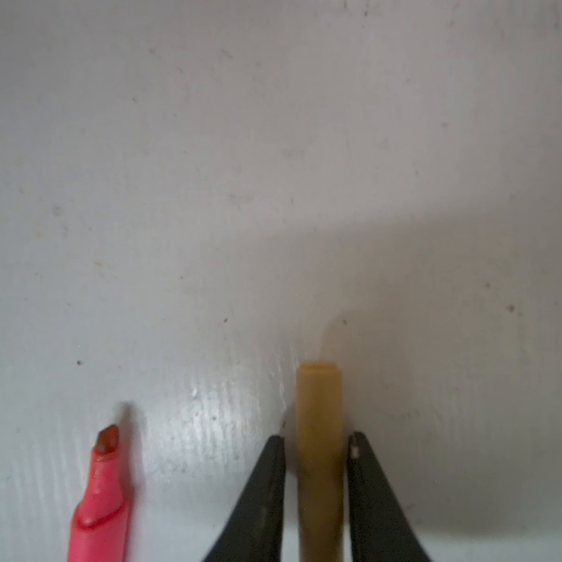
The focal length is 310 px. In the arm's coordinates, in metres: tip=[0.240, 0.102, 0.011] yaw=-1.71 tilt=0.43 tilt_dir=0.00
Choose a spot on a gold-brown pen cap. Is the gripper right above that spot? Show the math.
Gold-brown pen cap: at (318, 404)
Where the gripper would land: (312, 452)
Gap right in the picture ≈ 0.002 m
Gap up in the picture ≈ 0.016 m
Picture right, in the arm's axes = (cos(yaw), sin(yaw)) = (cos(-1.71), sin(-1.71)) = (-0.139, -0.990)
Picture up, in the arm's axes = (-sin(yaw), cos(yaw)) = (0.990, -0.139)
Move = gap right × picture right + gap up × picture up = 0.002 × (-0.139, -0.990) + 0.016 × (0.990, -0.139) = (0.016, -0.004) m
Target = tip + move = (0.240, 0.102) + (0.016, -0.004) = (0.256, 0.098) m
Length of the move = √(0.016² + (-0.004)²) = 0.016 m
Lined up (within 0.02 m)? 0.016 < 0.02, so yes
